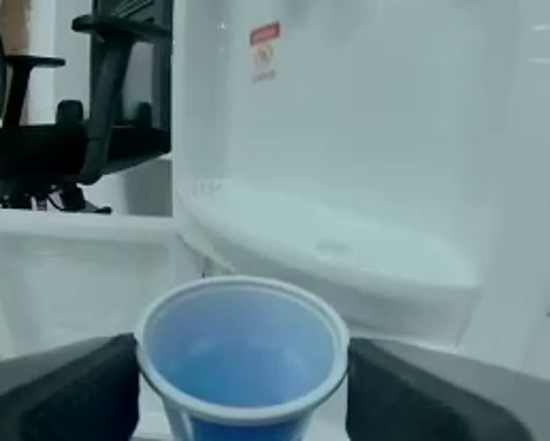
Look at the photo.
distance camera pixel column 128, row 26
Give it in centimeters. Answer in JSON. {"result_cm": 50.3}
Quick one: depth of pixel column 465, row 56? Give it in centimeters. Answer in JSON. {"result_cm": 12.3}
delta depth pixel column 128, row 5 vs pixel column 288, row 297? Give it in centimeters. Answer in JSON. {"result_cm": 131.9}
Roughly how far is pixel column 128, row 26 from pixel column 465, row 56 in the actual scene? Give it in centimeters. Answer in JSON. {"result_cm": 60.0}
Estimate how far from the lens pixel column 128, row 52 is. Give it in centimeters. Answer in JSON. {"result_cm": 54.8}
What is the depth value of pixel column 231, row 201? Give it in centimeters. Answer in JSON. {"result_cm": 22.4}
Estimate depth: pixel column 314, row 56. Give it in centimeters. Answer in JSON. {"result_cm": 18.5}
